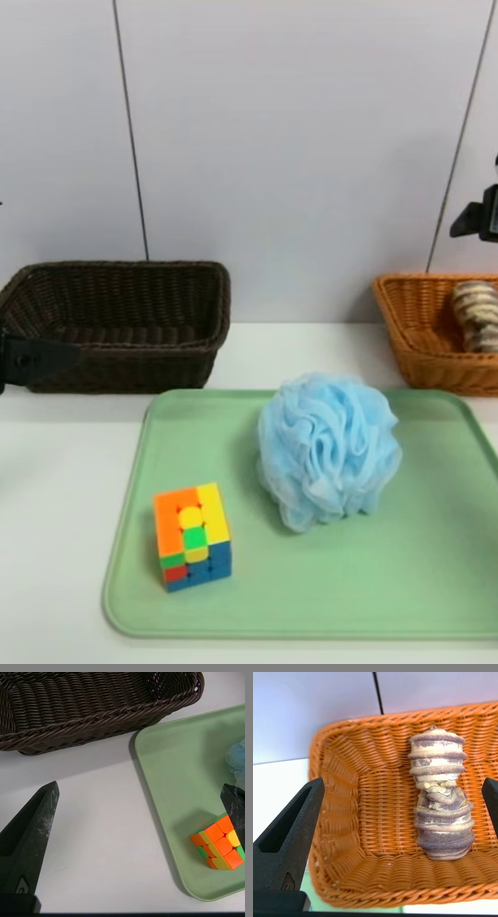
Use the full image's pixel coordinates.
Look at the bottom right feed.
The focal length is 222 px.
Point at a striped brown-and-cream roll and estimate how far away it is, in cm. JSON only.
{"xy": [439, 795], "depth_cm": 24.2}
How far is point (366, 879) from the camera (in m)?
0.24
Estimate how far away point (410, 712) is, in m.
0.26
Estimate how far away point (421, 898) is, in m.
0.20
